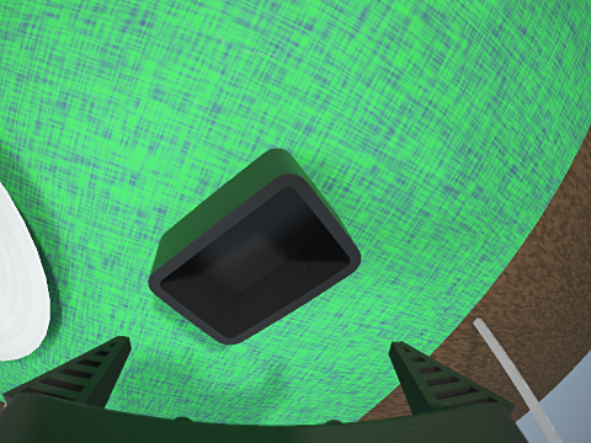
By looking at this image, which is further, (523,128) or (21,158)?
(523,128)

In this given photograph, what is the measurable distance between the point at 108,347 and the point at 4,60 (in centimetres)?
17.4

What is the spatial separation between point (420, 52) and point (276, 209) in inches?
5.17

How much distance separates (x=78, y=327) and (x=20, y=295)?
5.7 cm

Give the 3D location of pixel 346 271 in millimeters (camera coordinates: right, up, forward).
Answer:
(29, -28, 189)

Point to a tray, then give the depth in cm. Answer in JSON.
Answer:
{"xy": [254, 251], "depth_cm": 21.8}

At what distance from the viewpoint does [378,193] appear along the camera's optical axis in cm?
21.8

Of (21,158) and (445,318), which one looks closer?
(21,158)

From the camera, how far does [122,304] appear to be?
225 mm

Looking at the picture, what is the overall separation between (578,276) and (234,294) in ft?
8.135

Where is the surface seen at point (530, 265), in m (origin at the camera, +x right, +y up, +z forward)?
(1.259, -0.228, 1.510)

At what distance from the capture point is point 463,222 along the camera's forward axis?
24.4cm

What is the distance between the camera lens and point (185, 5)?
143mm

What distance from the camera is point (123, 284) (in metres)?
0.216

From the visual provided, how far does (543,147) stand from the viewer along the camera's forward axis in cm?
22.6

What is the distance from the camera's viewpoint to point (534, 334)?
6.291 ft

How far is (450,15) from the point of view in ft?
0.549
